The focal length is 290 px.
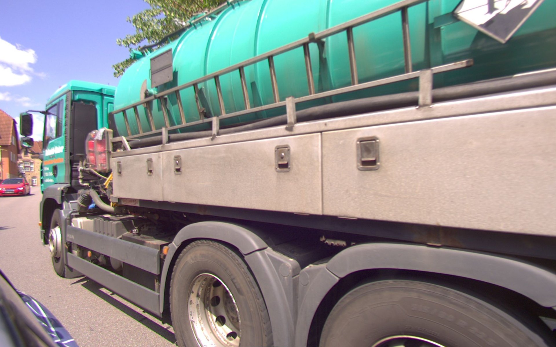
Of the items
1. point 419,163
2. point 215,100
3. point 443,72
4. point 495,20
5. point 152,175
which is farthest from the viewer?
point 215,100

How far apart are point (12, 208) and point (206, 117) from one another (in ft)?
58.3

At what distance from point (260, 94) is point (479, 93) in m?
1.28

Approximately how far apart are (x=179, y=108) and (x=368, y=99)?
2.09m

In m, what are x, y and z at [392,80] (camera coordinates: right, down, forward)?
(0.55, -0.42, 1.34)

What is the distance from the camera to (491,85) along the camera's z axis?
108cm

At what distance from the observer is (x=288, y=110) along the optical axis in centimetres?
207

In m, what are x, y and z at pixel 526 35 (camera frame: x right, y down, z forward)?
(1.06, -0.56, 1.21)

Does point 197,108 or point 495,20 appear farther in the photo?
point 197,108

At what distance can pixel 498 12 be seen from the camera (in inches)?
43.2

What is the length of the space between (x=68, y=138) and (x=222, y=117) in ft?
9.78

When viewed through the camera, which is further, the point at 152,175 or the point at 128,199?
the point at 128,199

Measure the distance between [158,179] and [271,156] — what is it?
1.15 meters

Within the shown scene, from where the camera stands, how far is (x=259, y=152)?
183cm

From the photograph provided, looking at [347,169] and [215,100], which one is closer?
[347,169]

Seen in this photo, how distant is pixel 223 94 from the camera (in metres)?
2.33

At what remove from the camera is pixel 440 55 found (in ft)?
3.98

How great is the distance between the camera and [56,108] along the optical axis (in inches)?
195

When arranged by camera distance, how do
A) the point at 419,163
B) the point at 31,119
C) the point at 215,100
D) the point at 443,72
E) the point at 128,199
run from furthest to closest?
the point at 31,119, the point at 128,199, the point at 215,100, the point at 443,72, the point at 419,163

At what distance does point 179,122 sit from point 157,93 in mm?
324

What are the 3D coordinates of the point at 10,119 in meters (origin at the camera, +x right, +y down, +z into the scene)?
(-40.06, -7.79, 44.00)

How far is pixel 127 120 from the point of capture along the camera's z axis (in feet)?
13.2

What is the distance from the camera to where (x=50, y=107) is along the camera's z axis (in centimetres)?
487
